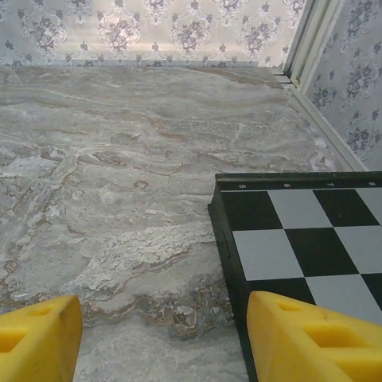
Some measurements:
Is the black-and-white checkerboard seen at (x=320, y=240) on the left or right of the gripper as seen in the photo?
right
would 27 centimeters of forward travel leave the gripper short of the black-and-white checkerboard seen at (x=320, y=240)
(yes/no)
No
